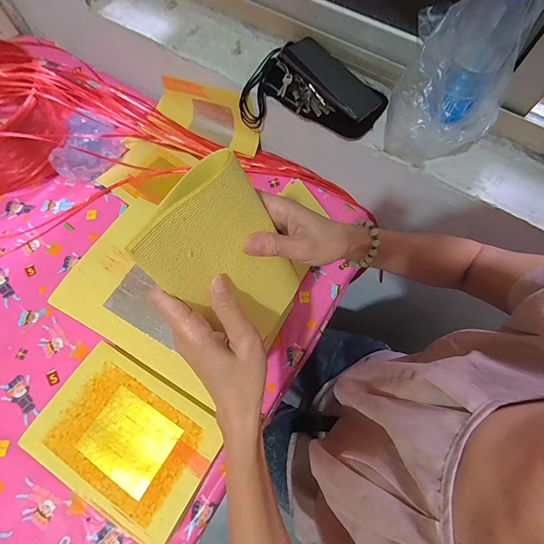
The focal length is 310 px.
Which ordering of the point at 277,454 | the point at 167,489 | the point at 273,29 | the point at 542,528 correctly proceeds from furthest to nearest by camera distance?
the point at 277,454
the point at 273,29
the point at 167,489
the point at 542,528

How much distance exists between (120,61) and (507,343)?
0.871 m

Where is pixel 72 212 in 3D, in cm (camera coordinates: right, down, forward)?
(-38.7, -11.6, 60.5)

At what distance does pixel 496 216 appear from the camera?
47.2cm

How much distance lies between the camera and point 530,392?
8.45 inches

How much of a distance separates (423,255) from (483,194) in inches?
7.66

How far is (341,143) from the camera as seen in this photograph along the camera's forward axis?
0.532 metres

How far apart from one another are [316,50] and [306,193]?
0.243m

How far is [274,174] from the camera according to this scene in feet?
2.043

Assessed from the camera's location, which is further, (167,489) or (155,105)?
(155,105)

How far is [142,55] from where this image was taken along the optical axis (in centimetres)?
63.9

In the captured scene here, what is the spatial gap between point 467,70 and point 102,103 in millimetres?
621

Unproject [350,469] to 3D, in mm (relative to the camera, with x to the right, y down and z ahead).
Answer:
(71, 179, 284)

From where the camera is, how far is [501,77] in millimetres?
385

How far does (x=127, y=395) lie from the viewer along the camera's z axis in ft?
1.400

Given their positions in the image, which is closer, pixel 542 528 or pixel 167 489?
pixel 542 528

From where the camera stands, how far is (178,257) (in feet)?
0.752

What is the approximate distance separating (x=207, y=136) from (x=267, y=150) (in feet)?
0.447

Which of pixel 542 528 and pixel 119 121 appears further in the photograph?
pixel 119 121

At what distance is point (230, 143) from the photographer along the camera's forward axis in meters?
0.651

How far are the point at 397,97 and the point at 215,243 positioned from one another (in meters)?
0.323

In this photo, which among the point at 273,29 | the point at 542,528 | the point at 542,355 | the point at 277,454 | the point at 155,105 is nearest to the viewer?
the point at 542,528

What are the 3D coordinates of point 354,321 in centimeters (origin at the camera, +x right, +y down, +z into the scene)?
(29.1, 17.6, 110.9)
